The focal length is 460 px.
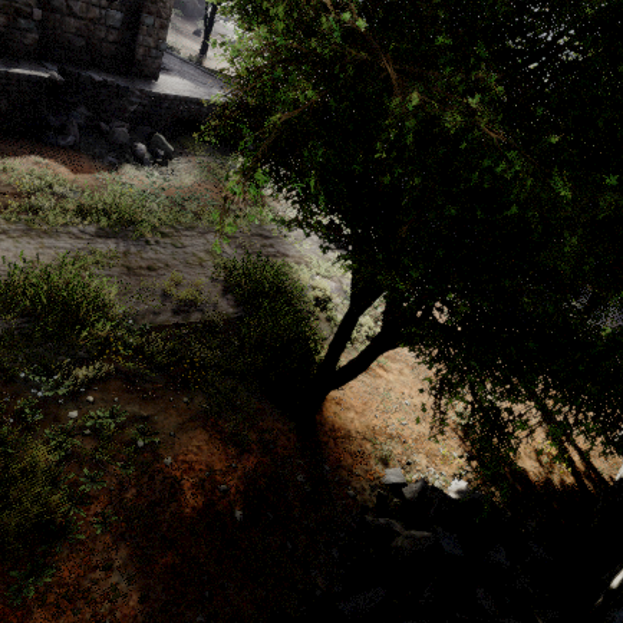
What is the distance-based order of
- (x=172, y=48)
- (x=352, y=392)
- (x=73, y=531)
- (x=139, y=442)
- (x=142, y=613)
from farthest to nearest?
(x=172, y=48), (x=352, y=392), (x=139, y=442), (x=73, y=531), (x=142, y=613)

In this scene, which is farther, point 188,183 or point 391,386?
point 188,183

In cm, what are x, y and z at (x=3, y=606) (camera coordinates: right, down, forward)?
(-264, 251, 398)

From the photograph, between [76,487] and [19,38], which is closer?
[76,487]

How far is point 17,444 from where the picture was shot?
5.15 metres

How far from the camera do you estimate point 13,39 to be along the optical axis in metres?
11.9

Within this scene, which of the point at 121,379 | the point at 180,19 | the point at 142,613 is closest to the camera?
the point at 142,613

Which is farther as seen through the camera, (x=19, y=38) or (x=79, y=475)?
(x=19, y=38)

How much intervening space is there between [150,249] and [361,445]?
19.5 ft

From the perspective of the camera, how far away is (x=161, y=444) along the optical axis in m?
5.96

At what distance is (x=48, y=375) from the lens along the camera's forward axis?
19.9 feet

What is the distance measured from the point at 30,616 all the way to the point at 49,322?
3.72 metres

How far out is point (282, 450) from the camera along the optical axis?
6742 mm

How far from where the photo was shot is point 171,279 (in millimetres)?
9019

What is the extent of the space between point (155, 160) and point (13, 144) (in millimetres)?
4089

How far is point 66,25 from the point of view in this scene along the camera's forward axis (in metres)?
13.1

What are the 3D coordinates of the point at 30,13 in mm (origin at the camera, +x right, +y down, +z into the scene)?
(-7661, -8152, 11839)

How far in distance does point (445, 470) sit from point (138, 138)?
516 inches

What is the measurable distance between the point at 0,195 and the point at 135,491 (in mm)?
7330

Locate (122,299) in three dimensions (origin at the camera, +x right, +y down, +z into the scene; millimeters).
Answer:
(-3314, -231, 7942)

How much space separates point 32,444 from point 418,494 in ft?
16.1

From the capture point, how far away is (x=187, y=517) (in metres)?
5.32

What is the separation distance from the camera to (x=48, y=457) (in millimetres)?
5014
